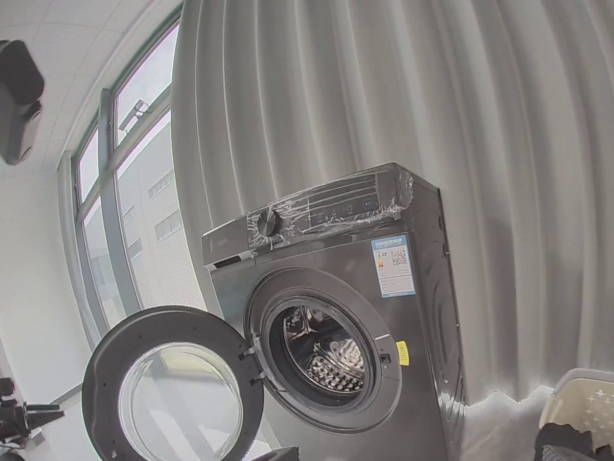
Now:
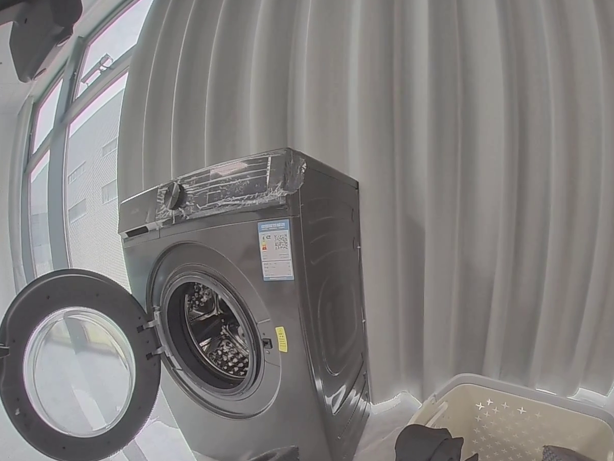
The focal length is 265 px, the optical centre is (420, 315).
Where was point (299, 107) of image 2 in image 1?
[362, 123]
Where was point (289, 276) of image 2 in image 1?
[410, 291]
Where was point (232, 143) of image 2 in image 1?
[298, 166]
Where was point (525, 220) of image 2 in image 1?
[604, 208]
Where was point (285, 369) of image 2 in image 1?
[405, 381]
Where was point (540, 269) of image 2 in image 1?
out of view
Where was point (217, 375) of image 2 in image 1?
[323, 393]
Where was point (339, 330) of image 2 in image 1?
[446, 338]
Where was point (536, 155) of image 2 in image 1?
[606, 142]
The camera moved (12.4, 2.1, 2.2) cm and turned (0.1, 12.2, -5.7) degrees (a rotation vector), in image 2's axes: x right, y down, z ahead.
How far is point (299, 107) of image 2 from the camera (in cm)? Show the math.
In image 1: (362, 123)
Lens distortion: too large to triangulate
Estimated depth ≈ 73.8 cm
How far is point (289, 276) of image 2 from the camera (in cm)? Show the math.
In image 1: (410, 291)
Lens distortion: too large to triangulate
Estimated depth ≈ 45.6 cm
